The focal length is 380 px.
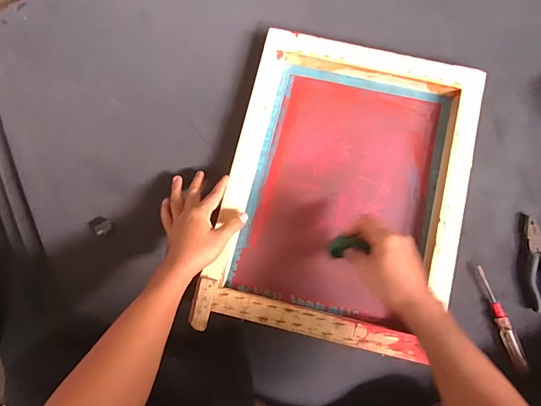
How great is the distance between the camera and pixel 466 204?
1.887 feet

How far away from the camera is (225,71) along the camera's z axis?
66.9cm

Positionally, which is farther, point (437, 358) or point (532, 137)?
point (532, 137)

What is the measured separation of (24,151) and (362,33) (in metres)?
0.614

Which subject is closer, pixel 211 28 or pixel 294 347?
pixel 294 347

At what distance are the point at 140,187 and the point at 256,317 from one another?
29.4 centimetres

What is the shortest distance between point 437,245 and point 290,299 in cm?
24.3

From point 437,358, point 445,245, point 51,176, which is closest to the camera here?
point 437,358

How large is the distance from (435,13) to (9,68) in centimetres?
75.5

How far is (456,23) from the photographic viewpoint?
25.52 inches

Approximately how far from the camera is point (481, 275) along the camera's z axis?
0.582 meters

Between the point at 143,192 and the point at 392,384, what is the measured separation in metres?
0.491

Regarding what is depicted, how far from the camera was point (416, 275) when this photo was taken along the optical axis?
455mm

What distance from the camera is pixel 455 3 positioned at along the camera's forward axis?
0.655 meters

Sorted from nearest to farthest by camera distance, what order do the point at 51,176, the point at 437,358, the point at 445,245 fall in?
the point at 437,358 → the point at 445,245 → the point at 51,176

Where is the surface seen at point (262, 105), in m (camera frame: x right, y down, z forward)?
(-0.013, -0.163, 0.630)

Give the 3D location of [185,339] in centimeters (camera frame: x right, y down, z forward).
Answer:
(-12.3, 19.8, 55.2)

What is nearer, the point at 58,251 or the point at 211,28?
the point at 58,251

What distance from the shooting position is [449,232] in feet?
1.877

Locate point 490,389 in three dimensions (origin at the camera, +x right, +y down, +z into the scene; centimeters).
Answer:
(22.2, 18.7, 37.8)

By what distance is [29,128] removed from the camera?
652mm

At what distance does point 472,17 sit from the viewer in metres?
0.644

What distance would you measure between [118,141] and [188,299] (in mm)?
294
